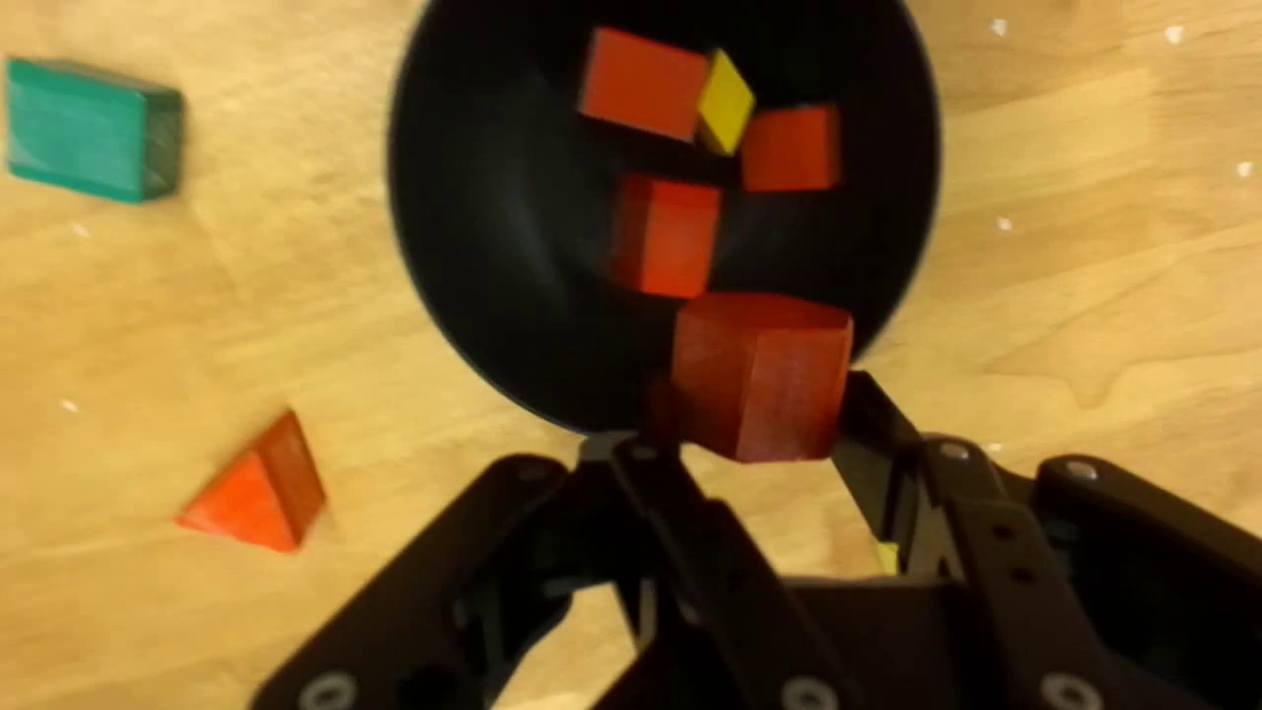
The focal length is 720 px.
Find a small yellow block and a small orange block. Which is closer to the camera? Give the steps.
Small yellow block: pixel (725, 106), depth: about 24.6 cm
Small orange block: pixel (256, 506), depth: about 27.4 cm
Depths: 24.6 < 27.4
Closer: small yellow block
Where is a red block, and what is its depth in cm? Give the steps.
Pixel: (760, 366)
Endpoints: (672, 367), (843, 388)
Size in pixels = sqrt((843 - 672)^2 + (388 - 367)^2) = 172 px
Actual size: about 3.6 cm
Distance = focal length * actual size / size in pixels = 720 * 3.6 / 172 = 15.1 cm
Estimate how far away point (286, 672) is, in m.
0.079
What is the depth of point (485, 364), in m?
0.238
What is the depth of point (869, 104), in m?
0.245
